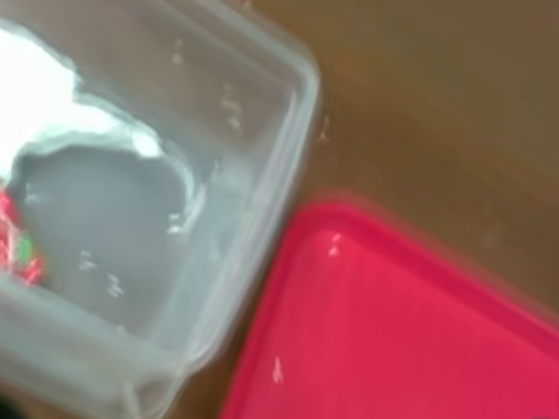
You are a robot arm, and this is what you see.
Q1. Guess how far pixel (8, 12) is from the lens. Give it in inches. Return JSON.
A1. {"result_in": 13.4}

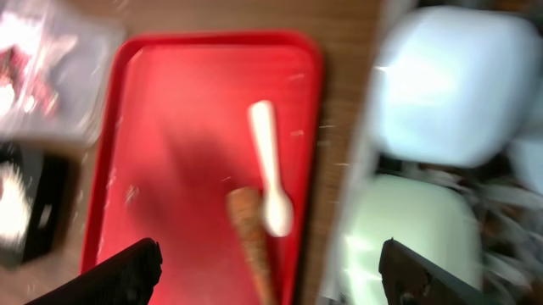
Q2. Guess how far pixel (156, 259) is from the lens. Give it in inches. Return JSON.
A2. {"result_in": 3.8}

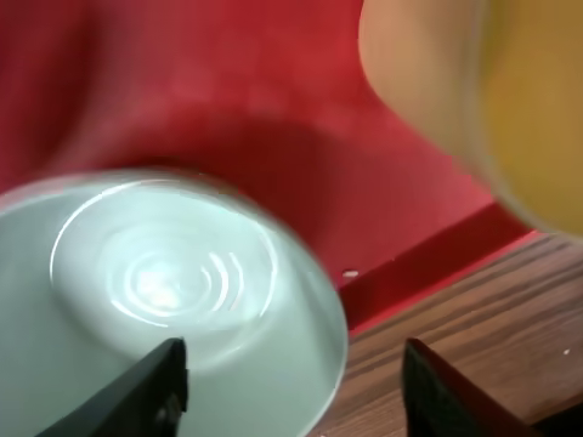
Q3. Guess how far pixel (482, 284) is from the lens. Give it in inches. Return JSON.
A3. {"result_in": 7.2}

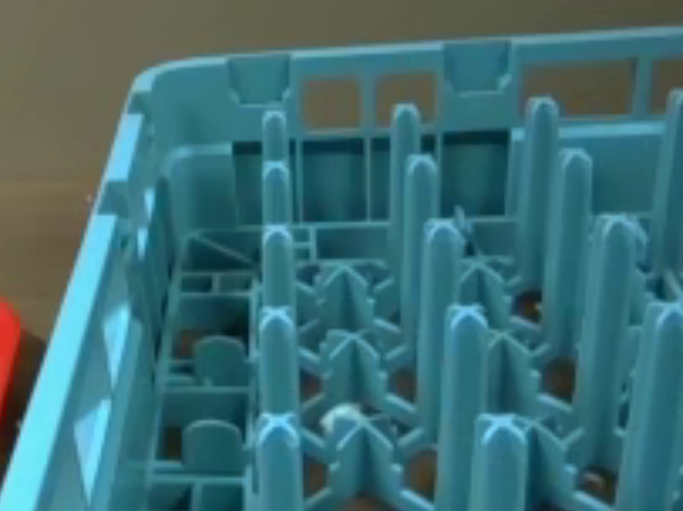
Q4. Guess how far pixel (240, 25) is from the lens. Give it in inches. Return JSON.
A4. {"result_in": 23.6}

